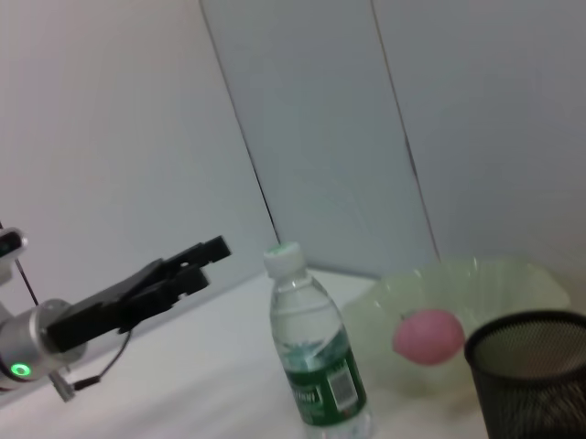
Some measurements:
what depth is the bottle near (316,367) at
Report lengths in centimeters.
44.2
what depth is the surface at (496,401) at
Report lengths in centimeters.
33.1
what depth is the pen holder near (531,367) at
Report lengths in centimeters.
38.2
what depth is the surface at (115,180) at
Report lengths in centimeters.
84.8
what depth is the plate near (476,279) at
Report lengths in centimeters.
60.3
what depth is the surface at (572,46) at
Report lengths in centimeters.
46.0
